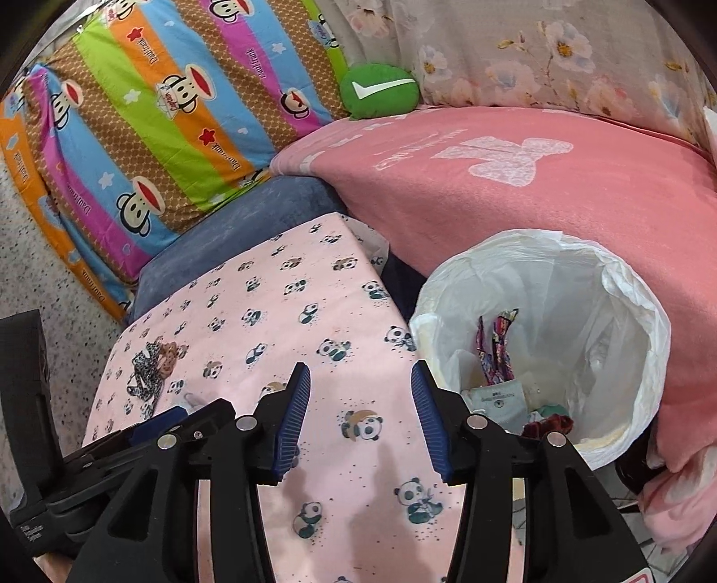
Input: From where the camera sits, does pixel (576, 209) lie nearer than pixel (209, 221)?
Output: Yes
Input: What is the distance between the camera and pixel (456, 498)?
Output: Roughly 14.5 cm from the viewpoint.
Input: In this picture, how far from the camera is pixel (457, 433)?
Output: Pixel (457, 433) sits about 7.4 cm away.
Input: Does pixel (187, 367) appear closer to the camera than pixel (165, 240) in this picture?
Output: Yes
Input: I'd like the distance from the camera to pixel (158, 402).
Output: Looks like 30.1 cm.
